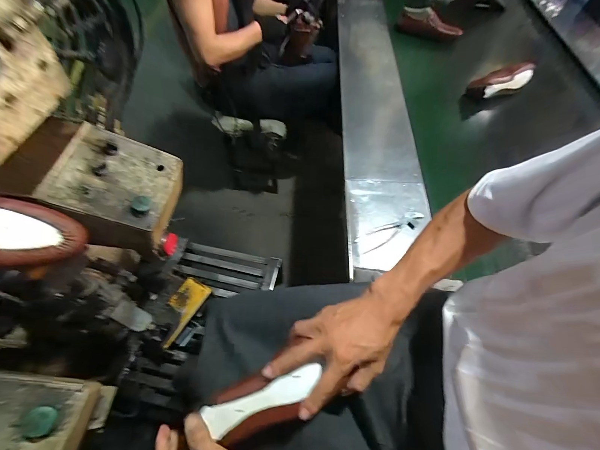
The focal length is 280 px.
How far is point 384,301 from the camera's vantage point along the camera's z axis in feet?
1.221

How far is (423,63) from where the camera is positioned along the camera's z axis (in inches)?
59.30

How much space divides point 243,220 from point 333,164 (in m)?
0.628

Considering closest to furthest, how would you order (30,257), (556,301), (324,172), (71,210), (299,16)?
1. (556,301)
2. (30,257)
3. (71,210)
4. (299,16)
5. (324,172)

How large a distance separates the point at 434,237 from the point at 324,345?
0.214 metres

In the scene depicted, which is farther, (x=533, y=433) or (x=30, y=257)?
(x=30, y=257)

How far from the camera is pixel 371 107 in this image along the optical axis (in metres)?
1.786

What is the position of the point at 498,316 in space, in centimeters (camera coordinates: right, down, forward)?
(22.5, 10.4, 32.0)

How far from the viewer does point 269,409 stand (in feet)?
1.232

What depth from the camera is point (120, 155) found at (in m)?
0.683

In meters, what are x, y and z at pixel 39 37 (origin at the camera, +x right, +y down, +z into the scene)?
(-0.441, -0.317, 0.464)

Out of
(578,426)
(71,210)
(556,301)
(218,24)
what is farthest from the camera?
(218,24)

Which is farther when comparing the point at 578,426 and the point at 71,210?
the point at 71,210

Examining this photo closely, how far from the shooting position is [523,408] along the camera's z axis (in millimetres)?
250

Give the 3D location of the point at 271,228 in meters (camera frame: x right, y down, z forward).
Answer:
(-0.172, 0.023, 1.672)

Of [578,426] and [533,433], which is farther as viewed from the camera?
[533,433]

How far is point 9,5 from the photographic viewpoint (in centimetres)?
41.6

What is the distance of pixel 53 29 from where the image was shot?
52.1cm

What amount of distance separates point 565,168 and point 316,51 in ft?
3.825

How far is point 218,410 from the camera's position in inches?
15.39

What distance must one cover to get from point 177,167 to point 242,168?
980mm

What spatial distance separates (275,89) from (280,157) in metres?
0.362

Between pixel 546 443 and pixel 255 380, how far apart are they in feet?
1.032
